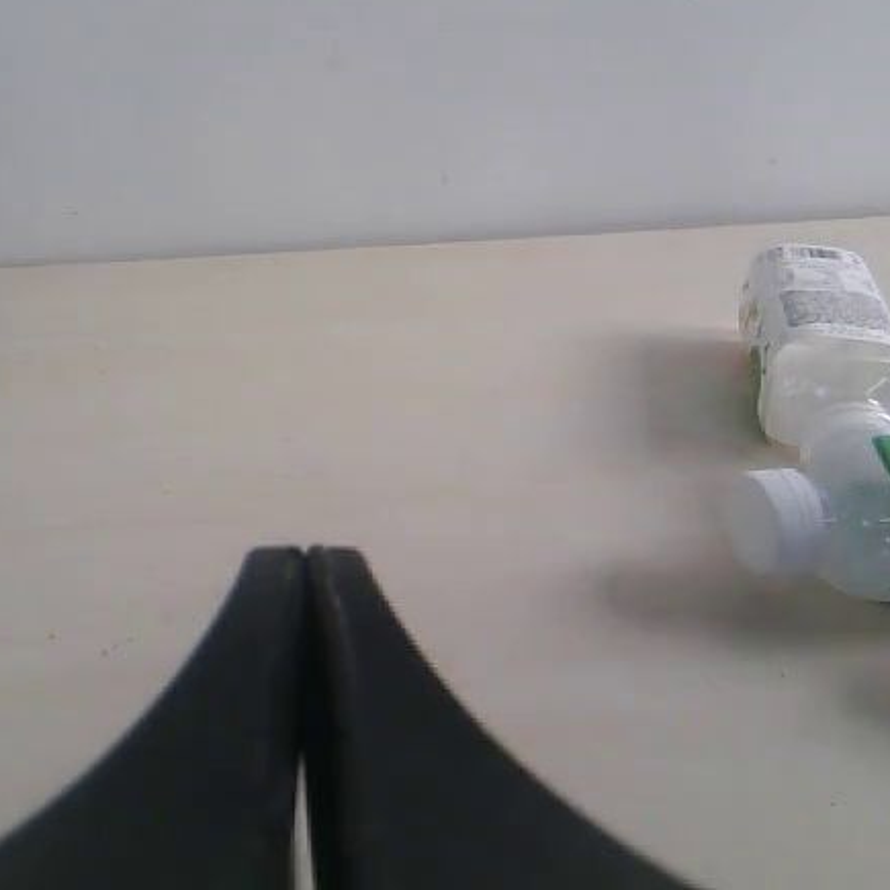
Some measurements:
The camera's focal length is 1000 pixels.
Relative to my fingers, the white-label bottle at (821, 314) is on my right.
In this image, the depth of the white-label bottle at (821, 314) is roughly 486 millimetres.
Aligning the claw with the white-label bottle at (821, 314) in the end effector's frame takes 246 millimetres to the right and 81 millimetres down.
